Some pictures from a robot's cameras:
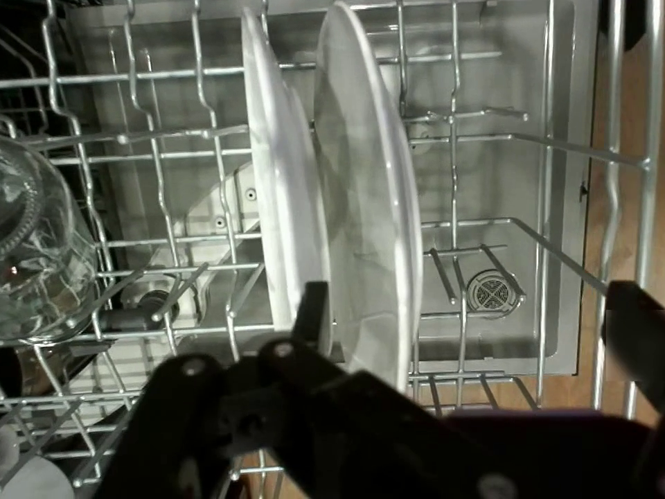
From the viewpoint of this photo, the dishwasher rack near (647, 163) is 17.4 centimetres away.
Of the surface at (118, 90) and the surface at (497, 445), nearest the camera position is the surface at (497, 445).
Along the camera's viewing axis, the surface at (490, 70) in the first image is 63.8 centimetres out.
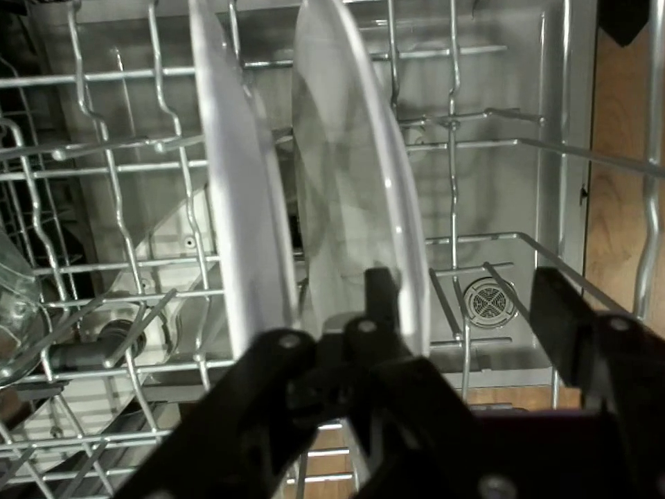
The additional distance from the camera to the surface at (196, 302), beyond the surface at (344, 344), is 23.2 centimetres.
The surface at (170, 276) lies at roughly 34.7 centimetres from the camera.
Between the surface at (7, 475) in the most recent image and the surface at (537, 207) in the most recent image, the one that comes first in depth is the surface at (7, 475) in the most recent image.
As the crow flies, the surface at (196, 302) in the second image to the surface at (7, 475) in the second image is 16.1 centimetres.
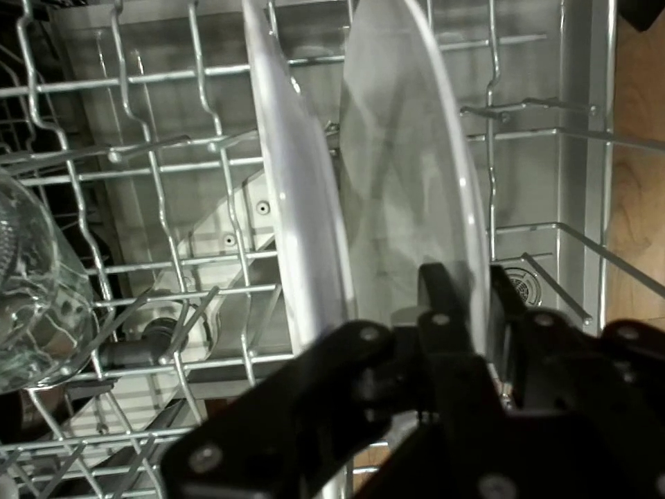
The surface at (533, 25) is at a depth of 60.1 centimetres.
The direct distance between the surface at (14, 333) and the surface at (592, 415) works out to 19.4 centimetres.
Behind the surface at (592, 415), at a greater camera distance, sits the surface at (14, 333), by 11.0 centimetres.
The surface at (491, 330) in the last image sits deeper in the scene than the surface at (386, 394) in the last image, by 2.4 centimetres.
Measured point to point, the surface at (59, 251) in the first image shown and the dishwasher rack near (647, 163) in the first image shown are 24.6 centimetres apart.
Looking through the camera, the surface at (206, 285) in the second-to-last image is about 32.3 centimetres away.
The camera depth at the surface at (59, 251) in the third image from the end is 23.9 centimetres.
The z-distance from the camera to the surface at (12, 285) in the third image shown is 18.7 centimetres.
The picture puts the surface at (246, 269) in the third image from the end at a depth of 36.5 centimetres.
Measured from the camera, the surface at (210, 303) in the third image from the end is 40.5 centimetres away.
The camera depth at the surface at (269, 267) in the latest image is 34.0 centimetres.
